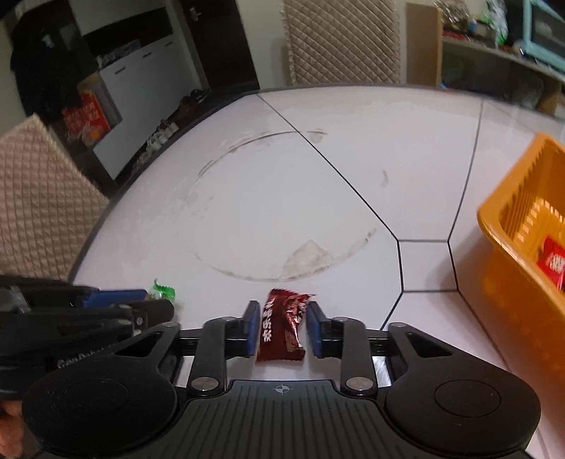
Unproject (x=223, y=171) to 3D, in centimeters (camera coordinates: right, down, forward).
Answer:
(-6.8, -8.4, 29.3)

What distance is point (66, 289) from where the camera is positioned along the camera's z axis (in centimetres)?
13.2

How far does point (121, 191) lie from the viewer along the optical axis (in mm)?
326

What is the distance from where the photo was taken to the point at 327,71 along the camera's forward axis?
2.762 ft

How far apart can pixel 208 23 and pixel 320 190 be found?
2.90 m

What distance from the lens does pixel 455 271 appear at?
168mm

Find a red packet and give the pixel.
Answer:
[554,263]

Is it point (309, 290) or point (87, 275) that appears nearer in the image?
point (309, 290)

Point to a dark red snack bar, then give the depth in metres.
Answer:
[283, 327], 0.147 metres

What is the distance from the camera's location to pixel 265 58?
103.6 cm

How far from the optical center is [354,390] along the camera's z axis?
0.06 metres

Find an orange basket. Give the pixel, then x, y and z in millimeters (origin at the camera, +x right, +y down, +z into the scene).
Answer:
(509, 226), at (166, -13, 140)

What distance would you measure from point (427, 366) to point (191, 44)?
3171 millimetres

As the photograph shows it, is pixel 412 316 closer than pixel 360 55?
Yes

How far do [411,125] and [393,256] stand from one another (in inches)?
8.22

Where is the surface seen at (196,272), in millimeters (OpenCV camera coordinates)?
(-72, 24, 213)

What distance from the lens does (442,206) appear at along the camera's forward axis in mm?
205

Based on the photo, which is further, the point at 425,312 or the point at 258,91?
the point at 258,91

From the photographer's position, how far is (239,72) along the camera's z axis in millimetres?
2361

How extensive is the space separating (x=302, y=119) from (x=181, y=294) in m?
0.27
